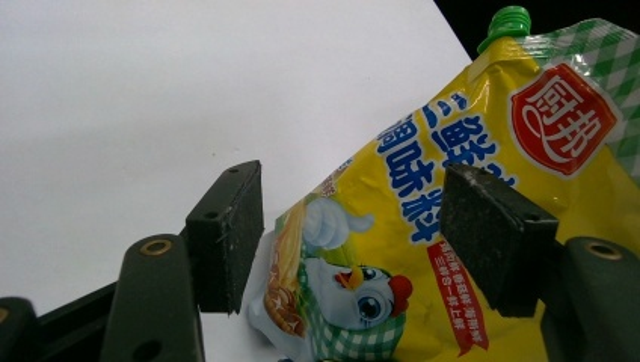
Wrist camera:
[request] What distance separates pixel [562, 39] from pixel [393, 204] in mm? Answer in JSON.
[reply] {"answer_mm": 93}
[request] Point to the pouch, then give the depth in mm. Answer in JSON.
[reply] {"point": [415, 264], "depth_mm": 137}
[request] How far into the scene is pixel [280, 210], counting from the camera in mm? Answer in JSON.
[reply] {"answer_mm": 240}
